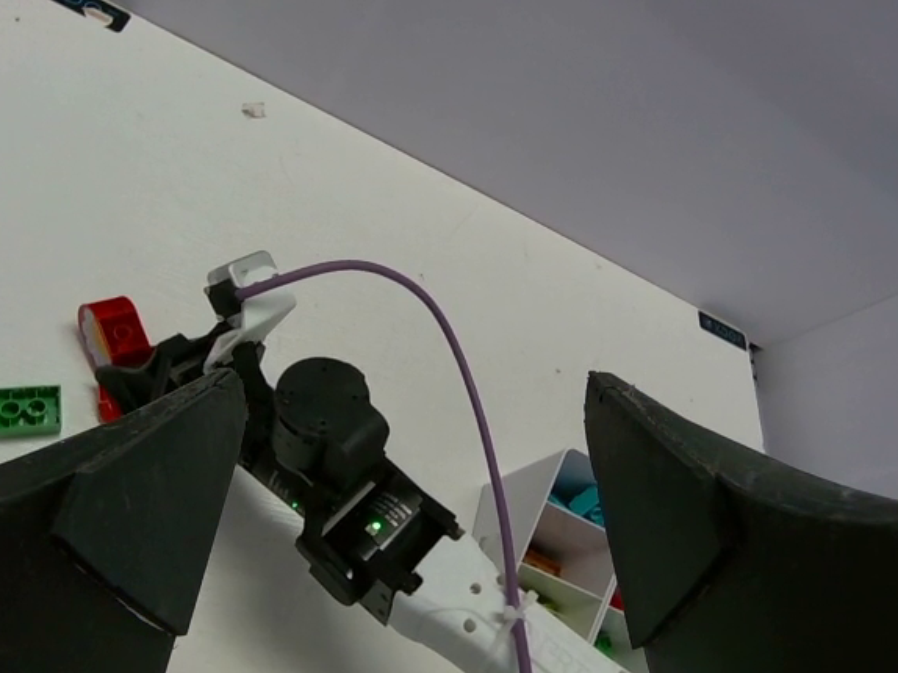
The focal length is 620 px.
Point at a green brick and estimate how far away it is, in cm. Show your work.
Position in the image: (13, 410)
Edge pixels: (22, 388), (22, 435)
Apparent size = 435 − 388 = 47 px
Real size ≈ 3.5 cm
Depth = focal length × real size / apparent size = 620 × 3.5 / 47 = 46.2 cm
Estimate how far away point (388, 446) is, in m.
0.601
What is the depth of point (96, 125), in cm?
59.0
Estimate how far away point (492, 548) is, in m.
0.559
